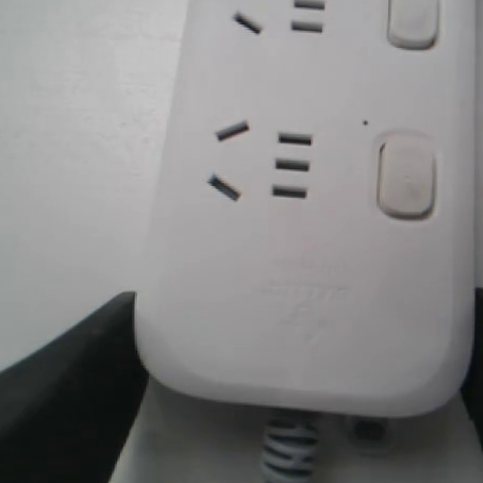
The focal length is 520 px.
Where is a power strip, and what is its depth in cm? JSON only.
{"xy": [307, 279], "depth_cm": 10.7}
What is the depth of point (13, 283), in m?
0.14
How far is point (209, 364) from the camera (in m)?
0.10
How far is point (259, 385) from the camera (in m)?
0.10
